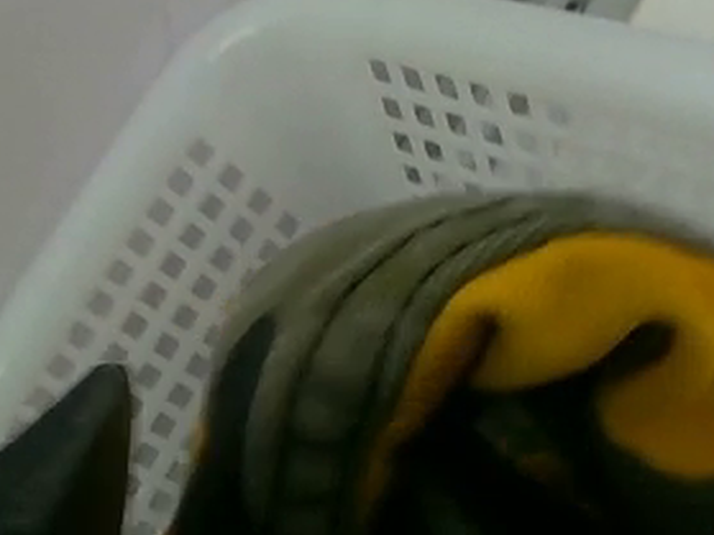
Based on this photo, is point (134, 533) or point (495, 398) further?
point (134, 533)

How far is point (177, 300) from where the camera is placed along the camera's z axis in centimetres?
29.3

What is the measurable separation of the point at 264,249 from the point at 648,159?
124 millimetres

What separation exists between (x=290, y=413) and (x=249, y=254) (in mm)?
204

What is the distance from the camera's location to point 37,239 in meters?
0.283

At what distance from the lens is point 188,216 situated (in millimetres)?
288

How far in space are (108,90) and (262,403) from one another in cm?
19.7

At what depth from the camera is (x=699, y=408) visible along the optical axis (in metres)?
0.120

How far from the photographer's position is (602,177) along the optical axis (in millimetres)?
250

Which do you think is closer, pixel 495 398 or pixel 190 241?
pixel 495 398

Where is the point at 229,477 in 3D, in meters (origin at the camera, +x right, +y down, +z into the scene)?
(-0.014, 0.023, 0.110)

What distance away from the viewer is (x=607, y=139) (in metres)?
0.236

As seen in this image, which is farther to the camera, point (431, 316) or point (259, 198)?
point (259, 198)

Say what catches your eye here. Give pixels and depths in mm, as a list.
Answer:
- white basket (246, 131): 291 mm

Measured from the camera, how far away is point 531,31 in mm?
238

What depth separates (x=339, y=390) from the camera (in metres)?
0.107

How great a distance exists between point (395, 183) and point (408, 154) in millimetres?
16

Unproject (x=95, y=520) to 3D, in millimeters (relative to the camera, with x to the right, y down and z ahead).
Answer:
(-31, 30, 115)
